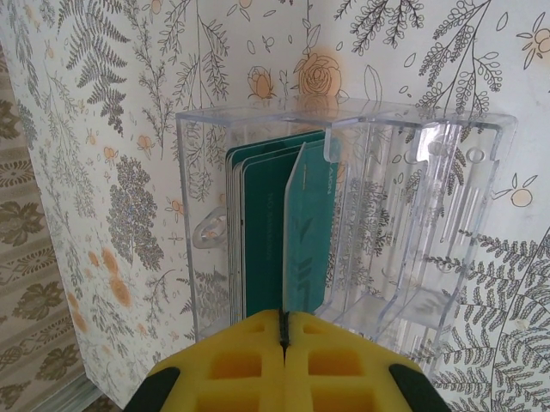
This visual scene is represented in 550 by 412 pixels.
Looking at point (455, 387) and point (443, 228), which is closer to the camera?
point (443, 228)

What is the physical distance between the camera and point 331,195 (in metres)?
0.15

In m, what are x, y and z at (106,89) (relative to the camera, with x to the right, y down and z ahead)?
(-0.149, -0.102, 0.289)

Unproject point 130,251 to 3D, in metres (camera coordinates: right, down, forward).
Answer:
(-0.159, 0.049, 0.359)

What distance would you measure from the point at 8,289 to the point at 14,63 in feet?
1.05

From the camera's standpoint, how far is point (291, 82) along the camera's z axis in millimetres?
194

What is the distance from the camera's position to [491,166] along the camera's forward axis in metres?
0.15

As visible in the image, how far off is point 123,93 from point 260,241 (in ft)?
0.74

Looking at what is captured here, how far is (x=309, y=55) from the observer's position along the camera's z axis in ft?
0.60

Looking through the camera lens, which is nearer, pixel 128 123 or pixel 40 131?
pixel 128 123

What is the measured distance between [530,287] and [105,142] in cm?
34.2

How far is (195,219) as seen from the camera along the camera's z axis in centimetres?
28.2

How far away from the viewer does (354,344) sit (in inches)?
2.81

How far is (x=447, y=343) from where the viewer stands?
0.20 m

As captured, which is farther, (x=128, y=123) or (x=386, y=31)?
(x=128, y=123)

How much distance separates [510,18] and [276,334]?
0.15 meters

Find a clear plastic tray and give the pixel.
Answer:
[447, 215]

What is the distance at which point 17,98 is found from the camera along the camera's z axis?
1.258ft
